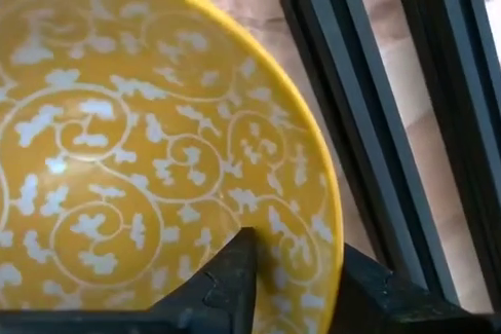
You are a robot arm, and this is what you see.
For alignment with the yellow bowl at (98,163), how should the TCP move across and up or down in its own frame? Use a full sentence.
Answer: The in-plane displacement from the gripper axis to the yellow bowl at (98,163) amounts to 6.0 cm to the left and 2.5 cm up.
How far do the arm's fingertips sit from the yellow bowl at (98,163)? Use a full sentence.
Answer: Measured at the fingertips, my distance to the yellow bowl at (98,163) is 6.5 cm.
